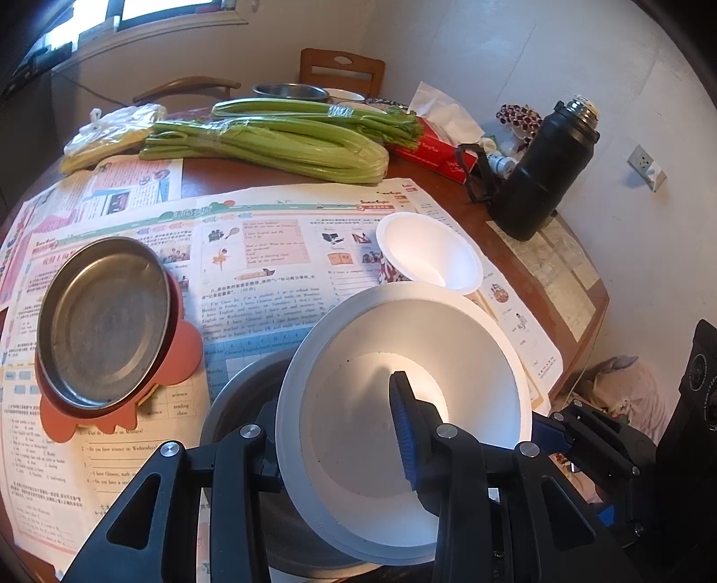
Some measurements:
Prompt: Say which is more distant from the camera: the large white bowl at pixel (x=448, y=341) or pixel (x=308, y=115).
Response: pixel (x=308, y=115)

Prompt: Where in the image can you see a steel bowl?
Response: (x=238, y=404)

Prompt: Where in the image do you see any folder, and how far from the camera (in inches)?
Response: I can't see the folder here.

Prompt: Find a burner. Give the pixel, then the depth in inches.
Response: The camera can't see the burner from here.

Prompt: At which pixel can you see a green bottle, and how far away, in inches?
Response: I can't see the green bottle here.

